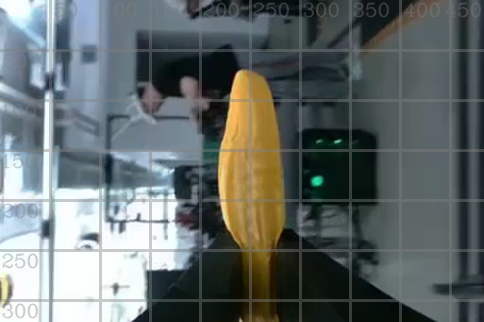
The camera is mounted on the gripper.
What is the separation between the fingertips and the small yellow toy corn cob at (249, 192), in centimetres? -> The Euclidean distance from the gripper fingertips to the small yellow toy corn cob at (249, 192) is 1.7cm.
